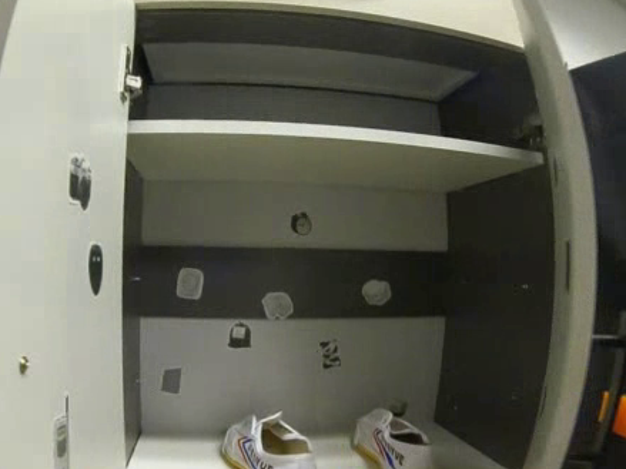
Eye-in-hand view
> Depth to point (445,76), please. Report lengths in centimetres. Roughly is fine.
63 centimeters.
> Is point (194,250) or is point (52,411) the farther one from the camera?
Point (194,250).
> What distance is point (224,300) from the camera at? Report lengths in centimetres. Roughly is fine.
66 centimeters.
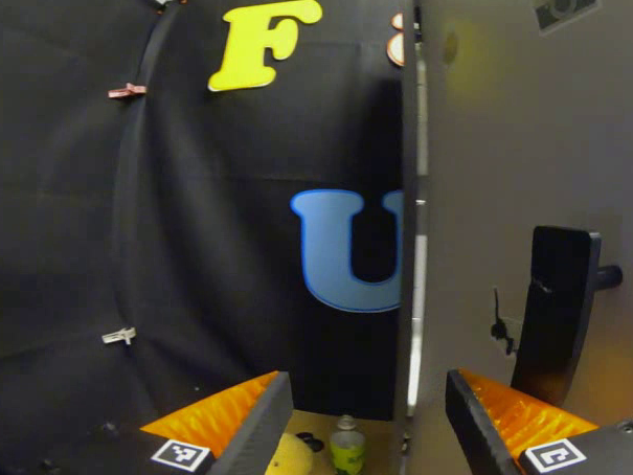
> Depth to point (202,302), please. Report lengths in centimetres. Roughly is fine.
79 centimeters.
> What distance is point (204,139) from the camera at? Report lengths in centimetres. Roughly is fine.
76 centimeters.
